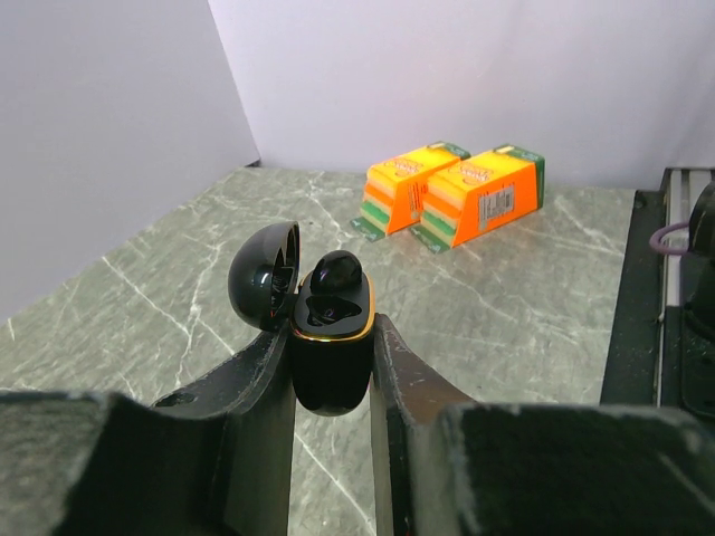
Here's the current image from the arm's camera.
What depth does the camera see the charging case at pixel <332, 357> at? 11.3 cm.
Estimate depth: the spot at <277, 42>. 73.1 cm.
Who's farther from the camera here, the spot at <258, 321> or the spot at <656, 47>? The spot at <656, 47>.
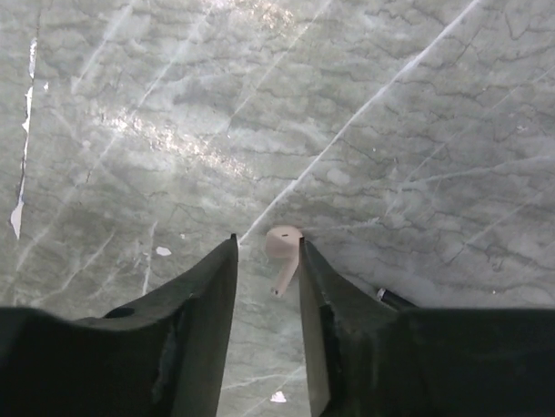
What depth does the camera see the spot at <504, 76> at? 13.4 cm.
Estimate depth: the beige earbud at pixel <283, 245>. 17.1 cm.
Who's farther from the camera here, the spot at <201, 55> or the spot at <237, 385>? The spot at <237, 385>.
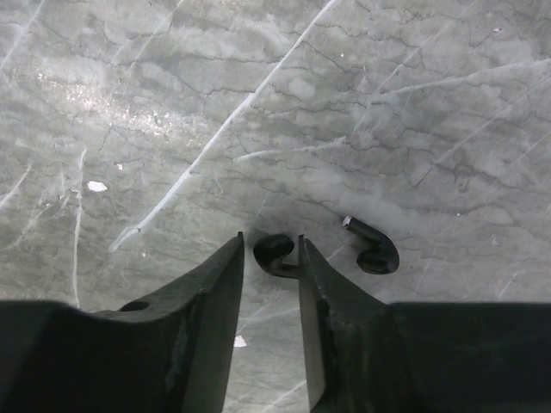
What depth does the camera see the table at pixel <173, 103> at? 13.4 cm.
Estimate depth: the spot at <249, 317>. 17.6 cm.
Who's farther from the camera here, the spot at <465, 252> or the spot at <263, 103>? The spot at <465, 252>.
